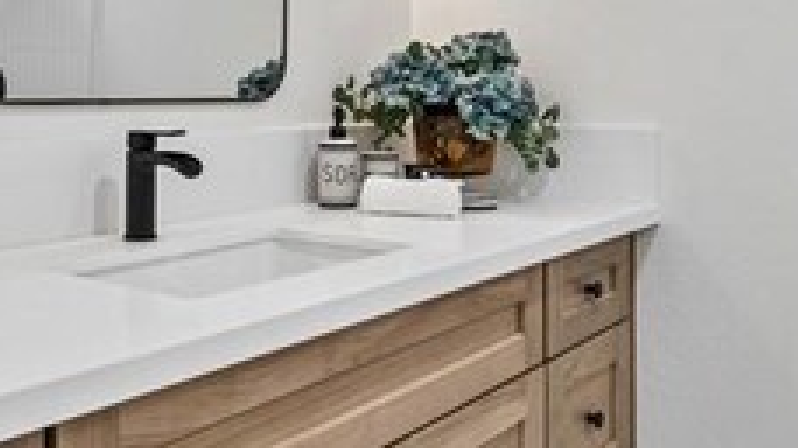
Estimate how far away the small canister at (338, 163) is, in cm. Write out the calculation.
Opposite edges: (339, 105), (338, 209)
Actual size ≈ 20.6 cm
Size in the image = sqrt((339 - 338)^2 + (209 - 105)^2) = 104 px
Focal length ≈ 950 px
Depth = focal length * actual size / size in the image = 950 * 20.6 / 104 = 188.2 cm
